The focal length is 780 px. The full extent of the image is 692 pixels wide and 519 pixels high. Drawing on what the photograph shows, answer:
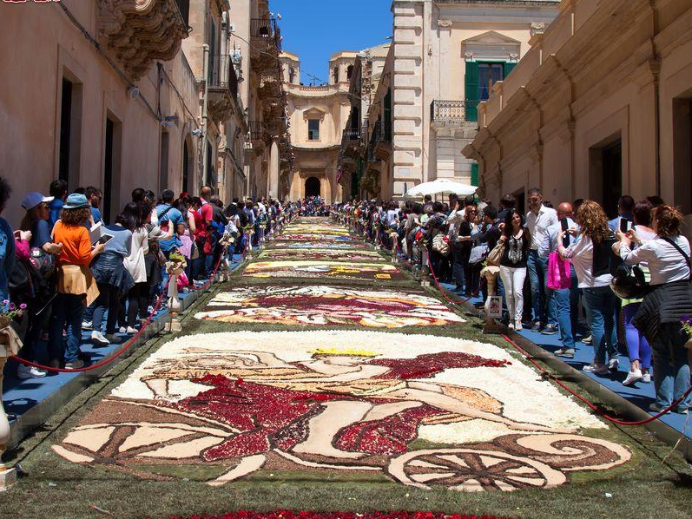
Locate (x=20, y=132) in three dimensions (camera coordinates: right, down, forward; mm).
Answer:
(-4572, -1786, 10831)

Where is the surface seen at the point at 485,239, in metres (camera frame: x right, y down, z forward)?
(2.38, -0.35, 13.42)

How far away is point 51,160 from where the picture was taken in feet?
40.3

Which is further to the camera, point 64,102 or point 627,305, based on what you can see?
point 64,102

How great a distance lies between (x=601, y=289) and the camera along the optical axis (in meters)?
8.29

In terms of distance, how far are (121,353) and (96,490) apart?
414 centimetres

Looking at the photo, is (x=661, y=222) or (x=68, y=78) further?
(x=68, y=78)

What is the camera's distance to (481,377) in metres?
8.20

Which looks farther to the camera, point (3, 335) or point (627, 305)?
point (627, 305)

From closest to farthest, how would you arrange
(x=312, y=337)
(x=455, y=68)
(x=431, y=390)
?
(x=431, y=390) < (x=312, y=337) < (x=455, y=68)

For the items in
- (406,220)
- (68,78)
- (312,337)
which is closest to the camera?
(312,337)

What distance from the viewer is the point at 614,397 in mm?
7144

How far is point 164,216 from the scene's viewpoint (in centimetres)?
1322

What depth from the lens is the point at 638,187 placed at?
1273 cm

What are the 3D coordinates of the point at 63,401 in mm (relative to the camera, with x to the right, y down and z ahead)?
(-2432, 1224, 6686)

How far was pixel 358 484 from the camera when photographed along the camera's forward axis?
16.0 feet

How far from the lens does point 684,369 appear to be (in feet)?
21.4

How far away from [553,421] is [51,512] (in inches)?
160

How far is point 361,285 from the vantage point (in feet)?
54.3

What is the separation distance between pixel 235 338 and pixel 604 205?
28.5ft

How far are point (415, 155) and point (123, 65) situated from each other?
2194 cm

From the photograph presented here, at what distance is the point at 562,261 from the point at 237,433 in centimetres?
532

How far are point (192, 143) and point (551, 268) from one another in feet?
65.4
